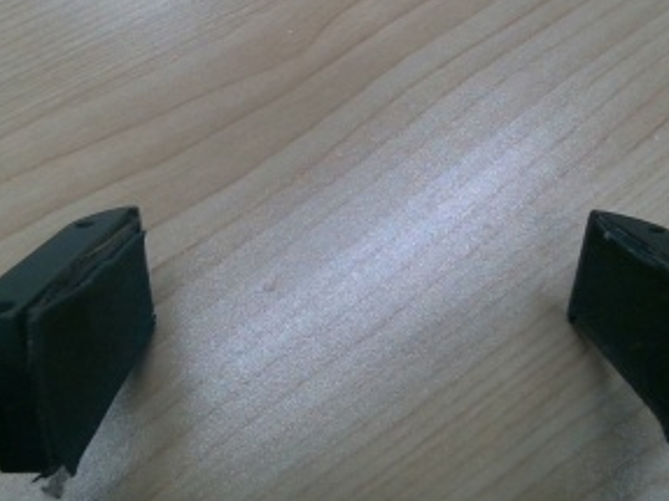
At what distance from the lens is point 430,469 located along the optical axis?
9.2 centimetres

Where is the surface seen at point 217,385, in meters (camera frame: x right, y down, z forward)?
(-0.022, 0.026, 0.097)

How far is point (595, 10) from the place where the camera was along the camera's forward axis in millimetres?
139

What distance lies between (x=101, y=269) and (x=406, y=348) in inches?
2.29

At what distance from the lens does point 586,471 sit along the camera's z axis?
9.3cm

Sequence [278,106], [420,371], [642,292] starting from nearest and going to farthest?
[642,292] → [420,371] → [278,106]

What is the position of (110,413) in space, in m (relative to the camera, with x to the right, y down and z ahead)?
(-0.042, 0.031, 0.095)

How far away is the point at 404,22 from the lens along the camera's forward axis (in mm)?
135

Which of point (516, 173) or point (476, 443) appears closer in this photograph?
point (476, 443)

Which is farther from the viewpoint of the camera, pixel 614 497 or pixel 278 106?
pixel 278 106

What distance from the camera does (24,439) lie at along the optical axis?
0.063 m

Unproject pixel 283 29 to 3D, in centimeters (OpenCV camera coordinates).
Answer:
(-1.4, -5.8, 13.2)

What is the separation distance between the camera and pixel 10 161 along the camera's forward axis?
0.114 metres

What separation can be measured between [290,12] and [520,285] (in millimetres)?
92

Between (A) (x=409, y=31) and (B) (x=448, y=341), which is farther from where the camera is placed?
(A) (x=409, y=31)

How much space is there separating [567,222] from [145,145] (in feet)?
0.321

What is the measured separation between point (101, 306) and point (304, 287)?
0.137 feet

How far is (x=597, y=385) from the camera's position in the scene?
0.099m

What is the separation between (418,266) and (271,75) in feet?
0.200

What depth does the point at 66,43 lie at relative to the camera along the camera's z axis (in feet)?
0.421

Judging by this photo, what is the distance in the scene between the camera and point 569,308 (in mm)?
104

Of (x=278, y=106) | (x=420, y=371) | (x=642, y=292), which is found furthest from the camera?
(x=278, y=106)

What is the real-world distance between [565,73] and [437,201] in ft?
0.173
